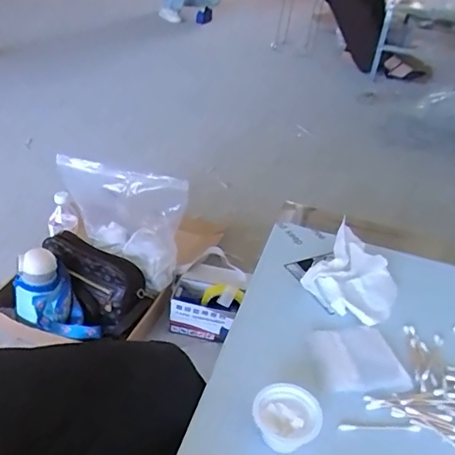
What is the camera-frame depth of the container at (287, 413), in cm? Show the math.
Edge pixels: (252, 415), (322, 415)
Physical span across the view ~ 5.7 cm
Span in the image = 322 - 252 = 70 px
Focal length ~ 470 px
Depth = focal length * physical span / span in the image = 470 * 5.7 / 70 = 38.3 cm
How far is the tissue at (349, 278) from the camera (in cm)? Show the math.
Edge pixels: (344, 216), (374, 325)
Physical span across the view ~ 13.3 cm
Span in the image = sqrt((374 - 344)**2 + (325 - 216)**2) = 113 px
Depth = focal length * physical span / span in the image = 470 * 13.3 / 113 = 55.3 cm
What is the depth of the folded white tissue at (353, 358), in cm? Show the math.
Edge pixels: (309, 335), (412, 387)
Physical span across the view ~ 11.3 cm
Span in the image = sqrt((412 - 309)**2 + (387 - 335)**2) = 115 px
Depth = focal length * physical span / span in the image = 470 * 11.3 / 115 = 46.2 cm
